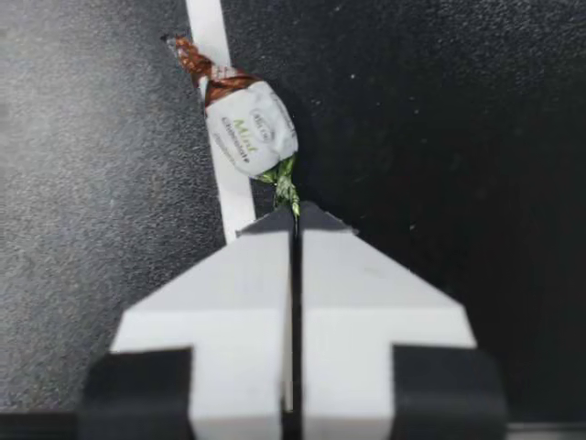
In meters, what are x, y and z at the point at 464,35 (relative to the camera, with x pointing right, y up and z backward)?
(0.046, 0.051, -0.155)

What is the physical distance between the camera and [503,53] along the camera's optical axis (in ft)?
0.51

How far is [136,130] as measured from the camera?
0.16 metres

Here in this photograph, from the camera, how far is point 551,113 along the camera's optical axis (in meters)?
0.16

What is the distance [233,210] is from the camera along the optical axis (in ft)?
0.54

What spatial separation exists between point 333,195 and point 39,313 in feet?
0.31

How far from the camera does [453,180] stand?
6.28 inches

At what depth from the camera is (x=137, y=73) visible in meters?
0.16

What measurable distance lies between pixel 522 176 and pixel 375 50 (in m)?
0.05

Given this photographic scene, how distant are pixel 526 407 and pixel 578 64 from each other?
0.316ft

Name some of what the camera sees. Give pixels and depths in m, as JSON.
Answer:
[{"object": "white tape strip", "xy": [237, 199], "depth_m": 0.163}, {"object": "candy", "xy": [250, 132], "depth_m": 0.137}]

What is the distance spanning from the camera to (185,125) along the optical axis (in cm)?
16.2

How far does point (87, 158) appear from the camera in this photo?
6.51 inches

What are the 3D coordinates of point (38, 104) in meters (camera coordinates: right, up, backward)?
(-0.071, 0.035, -0.165)

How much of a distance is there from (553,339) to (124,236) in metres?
0.12
